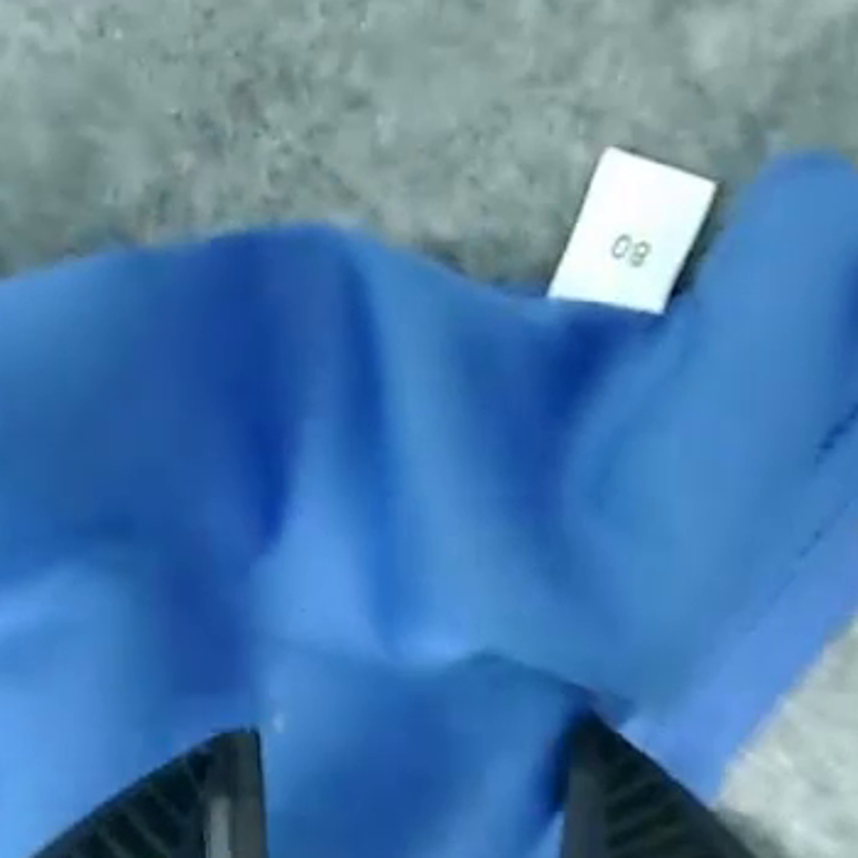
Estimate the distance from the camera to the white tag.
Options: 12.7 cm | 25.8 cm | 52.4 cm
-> 12.7 cm
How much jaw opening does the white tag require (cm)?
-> 1.4 cm
